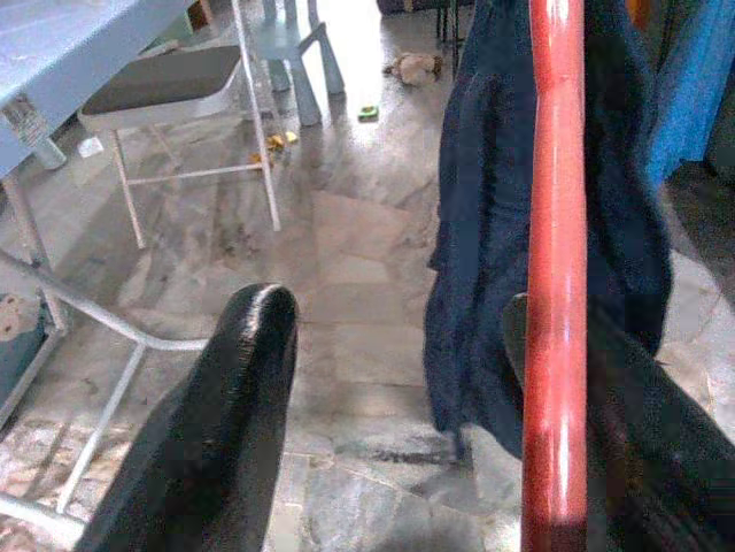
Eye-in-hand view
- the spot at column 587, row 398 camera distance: 7.0 centimetres.
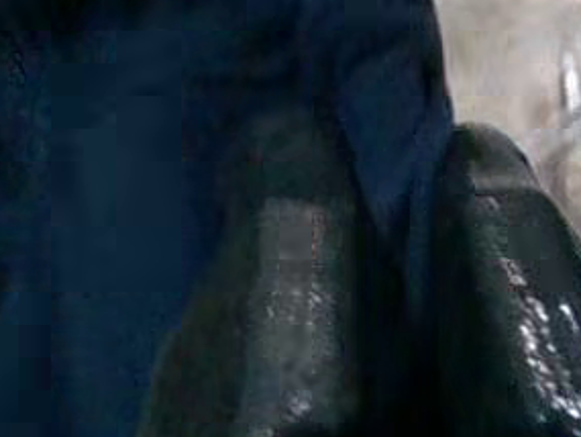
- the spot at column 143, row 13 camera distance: 11.0 centimetres.
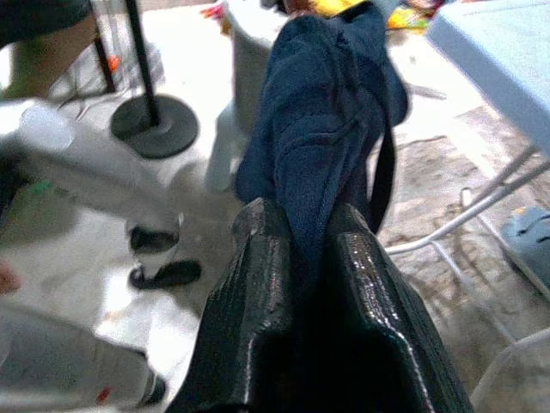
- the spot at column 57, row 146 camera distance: 40.2 centimetres.
